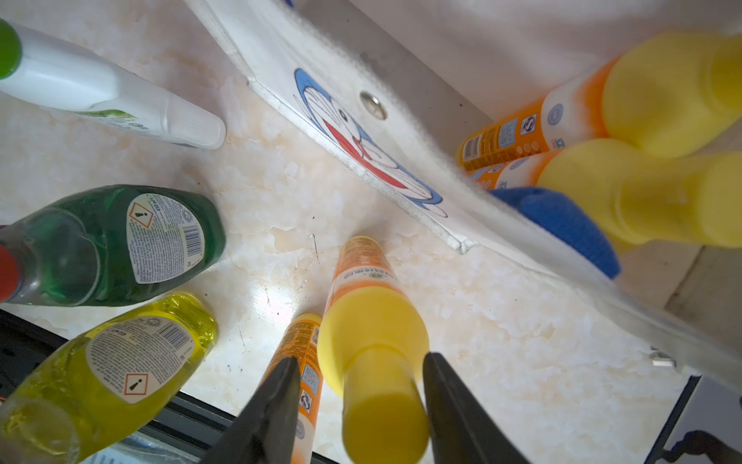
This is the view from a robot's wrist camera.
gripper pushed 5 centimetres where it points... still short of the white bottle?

yes

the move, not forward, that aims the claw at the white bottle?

left by 16.4 centimetres, then up by 8.4 centimetres

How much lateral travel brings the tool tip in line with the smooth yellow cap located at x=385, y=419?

right by 0.7 centimetres

